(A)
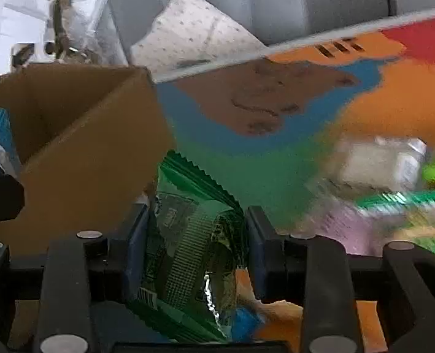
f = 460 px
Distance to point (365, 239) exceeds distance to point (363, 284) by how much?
about 6.6 inches
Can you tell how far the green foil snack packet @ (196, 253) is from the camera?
about 4.9 inches
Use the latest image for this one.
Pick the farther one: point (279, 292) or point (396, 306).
point (279, 292)
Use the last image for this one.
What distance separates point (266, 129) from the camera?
about 16.9 inches
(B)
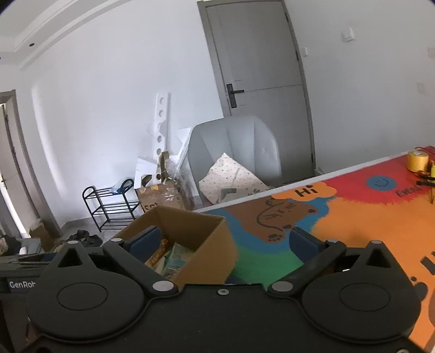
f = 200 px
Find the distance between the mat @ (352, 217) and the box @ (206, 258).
about 12.2 inches
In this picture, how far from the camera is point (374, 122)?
about 39.1 inches
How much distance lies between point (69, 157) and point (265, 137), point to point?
about 85.0 inches
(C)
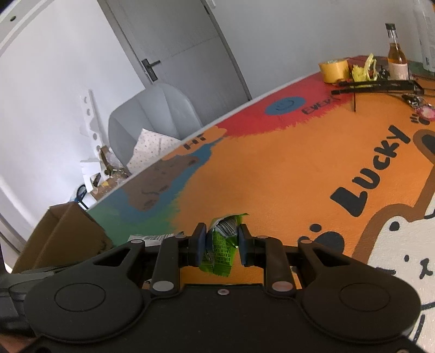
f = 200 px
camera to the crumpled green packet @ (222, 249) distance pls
about 4.8 inches
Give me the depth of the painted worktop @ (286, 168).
about 10.4 inches
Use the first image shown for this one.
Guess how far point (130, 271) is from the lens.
about 3.9 inches
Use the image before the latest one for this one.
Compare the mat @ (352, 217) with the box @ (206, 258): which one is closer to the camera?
the box
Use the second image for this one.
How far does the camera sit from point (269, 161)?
about 41.2 inches
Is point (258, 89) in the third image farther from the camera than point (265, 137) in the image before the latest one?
yes
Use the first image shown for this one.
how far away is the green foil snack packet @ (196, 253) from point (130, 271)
about 1.1 inches
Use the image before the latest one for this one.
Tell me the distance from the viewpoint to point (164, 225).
about 14.5 inches
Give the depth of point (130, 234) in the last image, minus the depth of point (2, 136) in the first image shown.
4.6 inches
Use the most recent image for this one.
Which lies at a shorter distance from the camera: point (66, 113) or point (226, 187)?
point (226, 187)
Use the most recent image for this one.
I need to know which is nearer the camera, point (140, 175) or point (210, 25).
point (140, 175)
